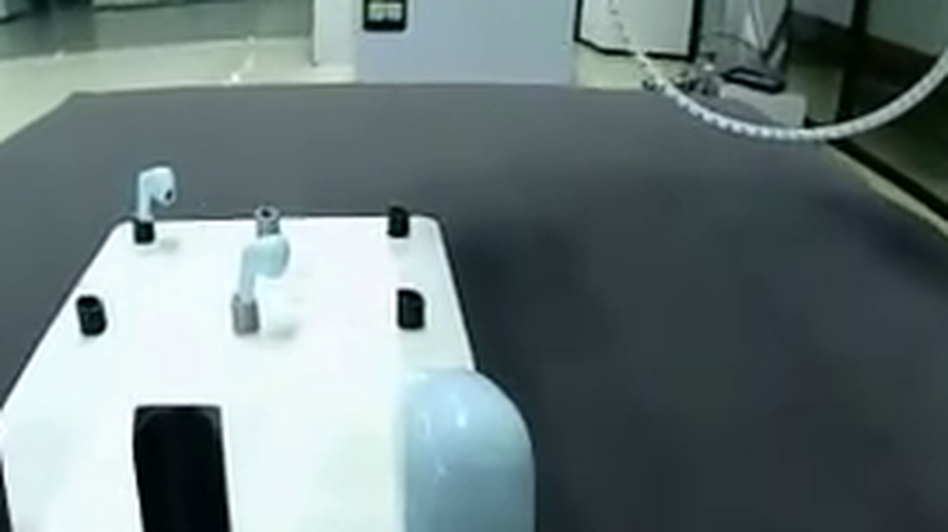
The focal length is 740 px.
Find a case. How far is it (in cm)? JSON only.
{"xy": [470, 498], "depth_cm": 11.0}
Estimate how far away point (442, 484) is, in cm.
11.0
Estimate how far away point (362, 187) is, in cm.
41.0
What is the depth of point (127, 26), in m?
4.310
